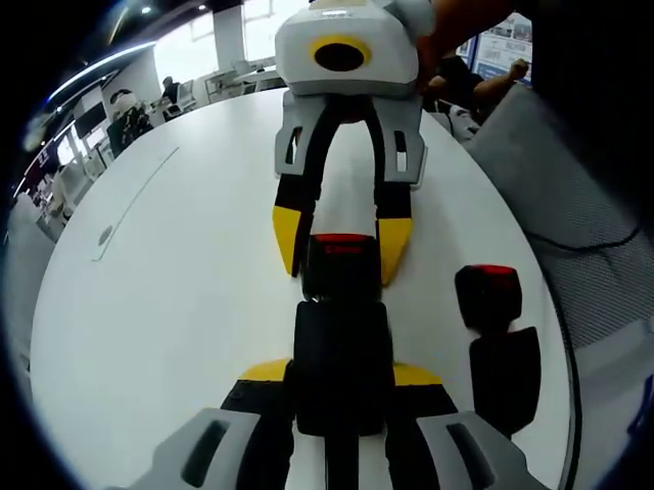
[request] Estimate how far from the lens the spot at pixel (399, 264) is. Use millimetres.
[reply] 165 mm
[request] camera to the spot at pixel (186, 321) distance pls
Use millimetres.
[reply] 134 mm
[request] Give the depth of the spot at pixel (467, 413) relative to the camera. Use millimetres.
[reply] 50 mm
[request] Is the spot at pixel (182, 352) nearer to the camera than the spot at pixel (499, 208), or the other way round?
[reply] The spot at pixel (182, 352)
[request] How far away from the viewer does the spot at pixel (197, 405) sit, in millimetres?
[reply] 101 mm
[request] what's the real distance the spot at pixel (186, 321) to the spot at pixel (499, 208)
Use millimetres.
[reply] 350 mm
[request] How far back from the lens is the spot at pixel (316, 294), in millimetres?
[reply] 133 mm
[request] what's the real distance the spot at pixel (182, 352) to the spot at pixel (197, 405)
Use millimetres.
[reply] 42 mm
